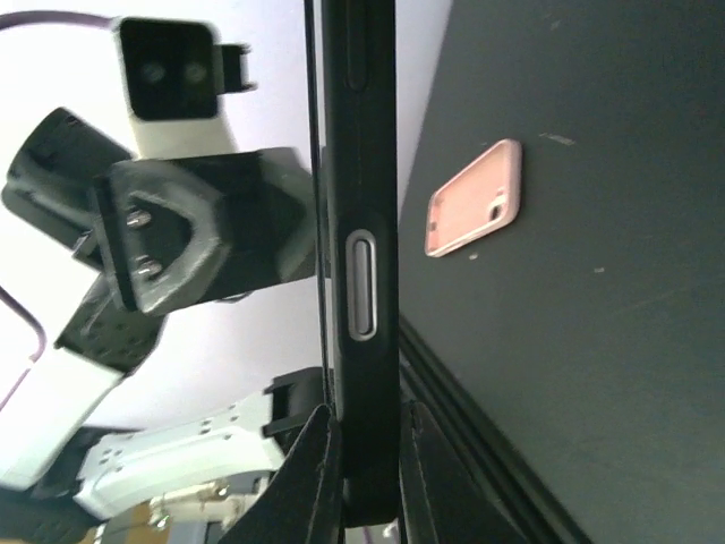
What distance is the spot at pixel (579, 252) from the camera at, in cm? Digits only.
28.5
Length of the straight line joining the spot at pixel (542, 469) and the spot at pixel (34, 115), in cm? Digits only.
69.9
Which is farther out, the spot at pixel (34, 115) or the spot at pixel (433, 450)?
spot at pixel (34, 115)
